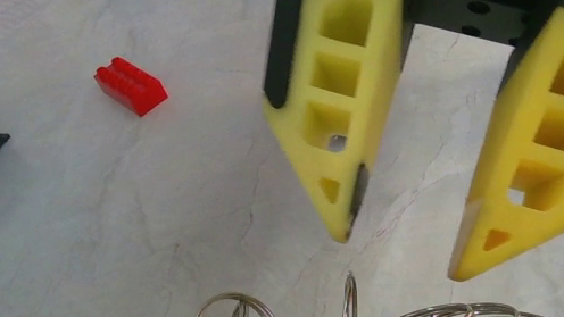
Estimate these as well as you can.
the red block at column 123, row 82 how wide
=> Approximately 0.04 meters.
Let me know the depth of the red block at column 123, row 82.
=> Approximately 0.39 meters.
